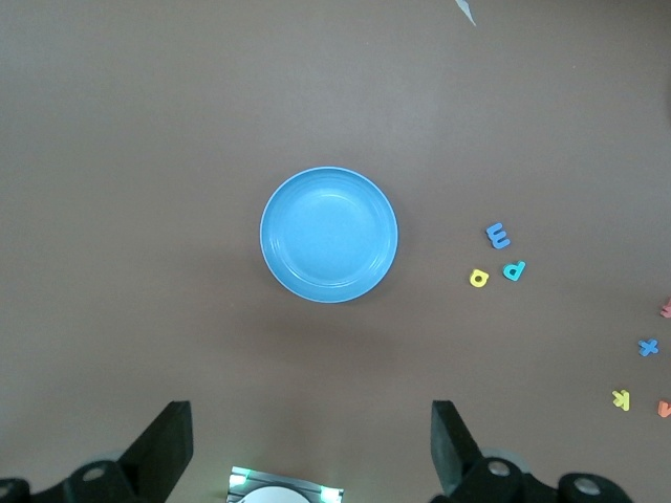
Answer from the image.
Input: What forward advance puts the fingertips level with the blue plate near [329, 235]?
Output: about 44.3 cm
